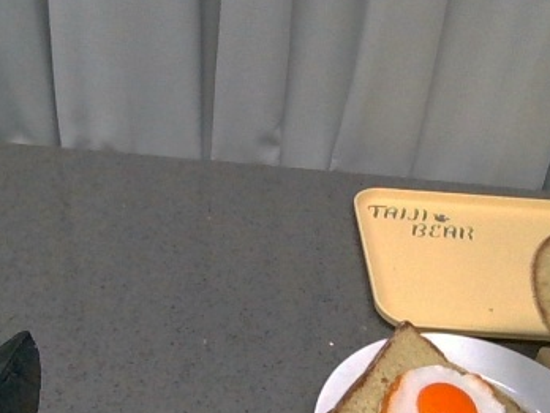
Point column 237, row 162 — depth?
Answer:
Approximately 77 centimeters
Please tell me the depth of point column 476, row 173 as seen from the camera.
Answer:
Approximately 77 centimeters
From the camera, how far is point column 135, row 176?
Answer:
Approximately 72 centimeters
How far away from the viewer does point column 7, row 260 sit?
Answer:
Approximately 57 centimeters
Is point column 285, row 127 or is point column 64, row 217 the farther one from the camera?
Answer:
Point column 285, row 127
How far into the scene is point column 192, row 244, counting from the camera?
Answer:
Approximately 61 centimeters
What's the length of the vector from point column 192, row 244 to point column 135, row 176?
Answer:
Approximately 15 centimeters
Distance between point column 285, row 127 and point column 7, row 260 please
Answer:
Approximately 35 centimeters
